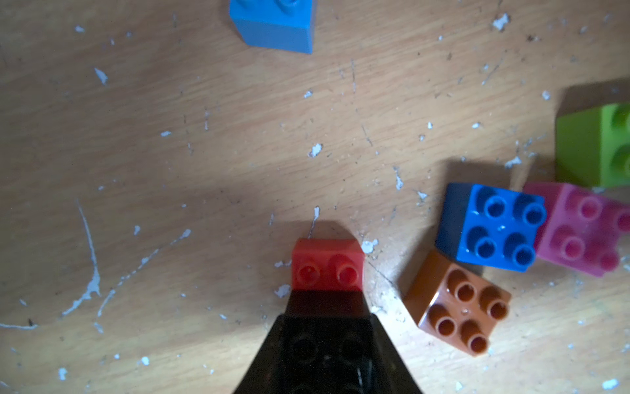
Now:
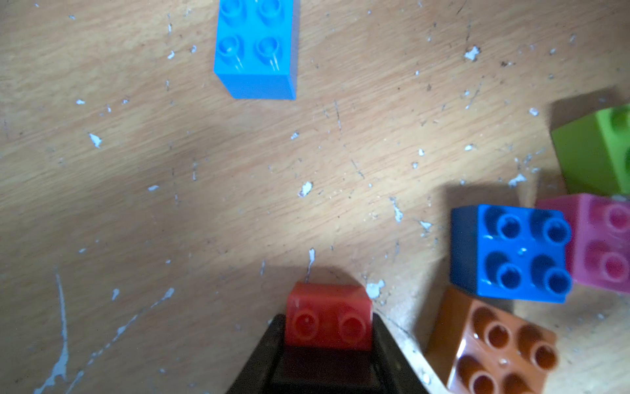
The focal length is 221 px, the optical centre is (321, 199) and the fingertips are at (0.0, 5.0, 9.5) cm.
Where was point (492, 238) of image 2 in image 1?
[478, 214]
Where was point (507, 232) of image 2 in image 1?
[492, 211]
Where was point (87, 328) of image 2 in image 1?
[114, 256]
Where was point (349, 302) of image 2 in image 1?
[346, 256]
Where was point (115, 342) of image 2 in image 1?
[140, 270]
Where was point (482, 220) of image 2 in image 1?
[473, 198]
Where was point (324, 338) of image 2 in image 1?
[323, 283]
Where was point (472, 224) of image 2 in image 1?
[463, 199]
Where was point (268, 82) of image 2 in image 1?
[286, 33]
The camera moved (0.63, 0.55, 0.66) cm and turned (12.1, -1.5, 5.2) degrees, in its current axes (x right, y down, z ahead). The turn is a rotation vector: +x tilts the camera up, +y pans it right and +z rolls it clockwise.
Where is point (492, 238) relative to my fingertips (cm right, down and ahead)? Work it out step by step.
Match in image 1: (478, 214)
Lens distortion: small
Corrected for the turn = (478, 214) rotated by (-12.1, 1.5, -5.2) degrees = (495, 247)
Parallax in y = 247 − 238 = 9 px, too small to triangulate
Depth ≈ 8.1 cm
Right of the camera = (x − centre x) × depth / focal length = (492 − 321) × 8.1 / 221 = 6.3 cm
Down from the camera = (y − centre y) × depth / focal length = (238 − 199) × 8.1 / 221 = 1.4 cm
From the fingertips = (right, down, depth) − fingertips = (6.3, 1.4, 8.1) − (0.0, 5.0, 9.5) = (6.3, -3.6, -1.4) cm
Would the fingertips close on that exact spot? no
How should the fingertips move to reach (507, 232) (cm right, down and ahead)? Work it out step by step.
Match in image 1: (492, 211)
Lens distortion: small
Corrected for the turn = (492, 211) rotated by (-12.1, 1.5, -5.2) degrees = (509, 243)
Parallax in y = 243 − 232 = 11 px
Pixels from centre = 243 − 199 = 44 px
Depth = (focal length × move down − pixels from centre × move ahead) / parallax = (221 × 0.55 − 44 × 0.66) / 11 = (121.55 − 29.04) / 11 = 92.51 / 11 = 8.4 cm
Right of the camera = (x − centre x) × depth / focal length = (507 − 321) × 8.4 / 221 = 7.1 cm
Down from the camera = (y − centre y) × depth / focal length = (232 − 199) × 8.4 / 221 = 1.3 cm
From the fingertips = (right, down, depth) − fingertips = (7.1, 1.3, 8.4) − (0.0, 5.0, 9.5) = (7.1, -3.7, -1.1) cm
Would the fingertips close on that exact spot? no
